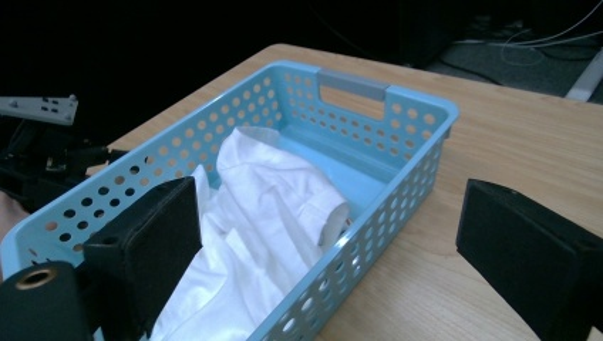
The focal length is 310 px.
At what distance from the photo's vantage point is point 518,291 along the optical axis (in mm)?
73

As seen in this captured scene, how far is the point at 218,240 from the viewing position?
0.775 feet

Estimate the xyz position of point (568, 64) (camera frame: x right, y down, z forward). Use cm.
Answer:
(118.3, -46.8, 136.0)

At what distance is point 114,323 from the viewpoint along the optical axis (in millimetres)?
62

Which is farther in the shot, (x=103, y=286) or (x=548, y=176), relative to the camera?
(x=548, y=176)

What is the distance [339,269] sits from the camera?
18.9cm

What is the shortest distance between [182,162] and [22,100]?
134 mm

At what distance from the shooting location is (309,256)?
201mm

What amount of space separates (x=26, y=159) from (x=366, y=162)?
1.017 feet

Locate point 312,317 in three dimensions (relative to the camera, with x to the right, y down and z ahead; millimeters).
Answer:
(7, 91, 189)

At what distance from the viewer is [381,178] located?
0.300 m

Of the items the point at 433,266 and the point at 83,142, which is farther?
the point at 83,142

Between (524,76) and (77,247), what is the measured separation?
5.546 ft

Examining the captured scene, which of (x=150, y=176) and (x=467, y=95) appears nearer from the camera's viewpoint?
(x=150, y=176)

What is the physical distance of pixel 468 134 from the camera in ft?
1.053

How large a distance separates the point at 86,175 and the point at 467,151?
39.9cm

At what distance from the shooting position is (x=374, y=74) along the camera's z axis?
1.446 feet

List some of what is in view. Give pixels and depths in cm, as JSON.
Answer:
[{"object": "basket", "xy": [398, 107], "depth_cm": 26.0}]
